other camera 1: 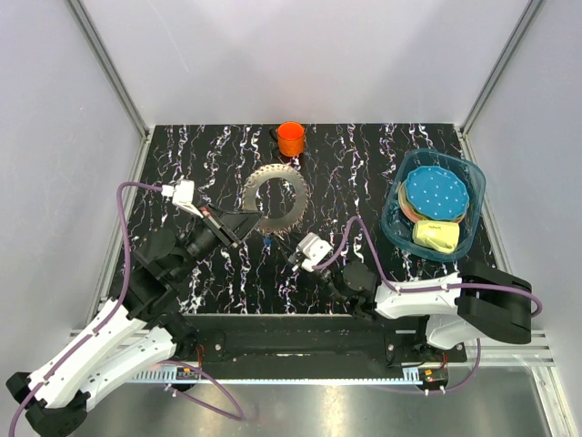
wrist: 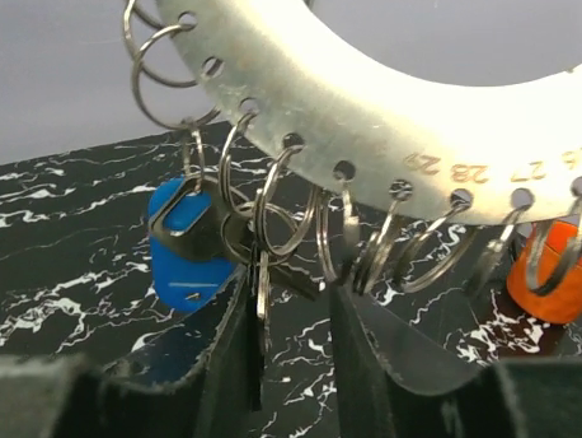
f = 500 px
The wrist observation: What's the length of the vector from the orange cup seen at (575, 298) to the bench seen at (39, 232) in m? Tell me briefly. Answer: approx 0.55 meters
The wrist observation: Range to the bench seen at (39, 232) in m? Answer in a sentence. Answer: The depth is 0.49 meters.
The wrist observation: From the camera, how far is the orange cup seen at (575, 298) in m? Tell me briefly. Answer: Depth: 0.51 meters.
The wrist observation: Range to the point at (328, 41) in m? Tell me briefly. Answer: Roughly 0.10 meters.
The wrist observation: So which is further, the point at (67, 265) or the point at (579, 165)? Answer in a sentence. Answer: That's the point at (67, 265).
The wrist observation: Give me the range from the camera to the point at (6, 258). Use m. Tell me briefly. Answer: 0.46 meters or so.
